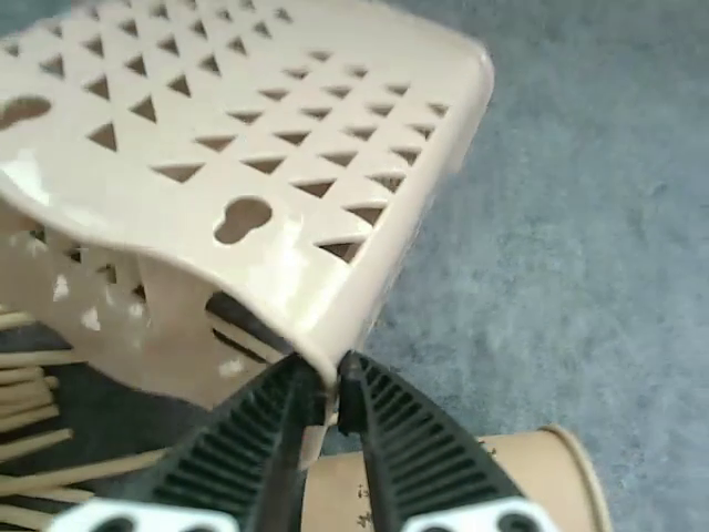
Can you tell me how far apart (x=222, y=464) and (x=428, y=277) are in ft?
0.547

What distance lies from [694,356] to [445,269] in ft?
0.397

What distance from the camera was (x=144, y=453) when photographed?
0.643 ft

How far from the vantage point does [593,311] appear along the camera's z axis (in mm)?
240

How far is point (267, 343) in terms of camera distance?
0.704 ft

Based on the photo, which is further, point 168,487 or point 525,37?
point 525,37

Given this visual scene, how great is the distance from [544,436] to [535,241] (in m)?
0.114

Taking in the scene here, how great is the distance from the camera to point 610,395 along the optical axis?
22.4 cm

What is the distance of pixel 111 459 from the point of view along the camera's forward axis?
7.76 inches

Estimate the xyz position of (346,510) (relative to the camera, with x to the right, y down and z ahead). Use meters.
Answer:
(-0.001, 0.075, 0.151)

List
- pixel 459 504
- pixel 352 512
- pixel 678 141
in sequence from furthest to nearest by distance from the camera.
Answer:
pixel 678 141 → pixel 352 512 → pixel 459 504

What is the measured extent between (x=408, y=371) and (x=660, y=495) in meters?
0.115

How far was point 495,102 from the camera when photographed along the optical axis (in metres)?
0.294

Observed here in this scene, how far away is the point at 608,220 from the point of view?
10.41 inches

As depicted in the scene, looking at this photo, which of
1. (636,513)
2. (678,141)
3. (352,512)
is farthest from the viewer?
(678,141)

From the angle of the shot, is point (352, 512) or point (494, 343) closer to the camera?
point (352, 512)

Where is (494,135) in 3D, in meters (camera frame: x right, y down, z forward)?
(0.081, -0.070, 0.283)

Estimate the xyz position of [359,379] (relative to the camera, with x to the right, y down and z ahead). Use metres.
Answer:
(0.002, 0.026, 0.111)

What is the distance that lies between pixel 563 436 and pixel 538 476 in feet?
0.064

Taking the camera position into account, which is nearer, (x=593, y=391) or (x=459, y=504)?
(x=459, y=504)

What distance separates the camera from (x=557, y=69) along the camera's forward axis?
1.030ft

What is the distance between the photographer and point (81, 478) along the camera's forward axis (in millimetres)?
190

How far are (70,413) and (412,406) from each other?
162mm
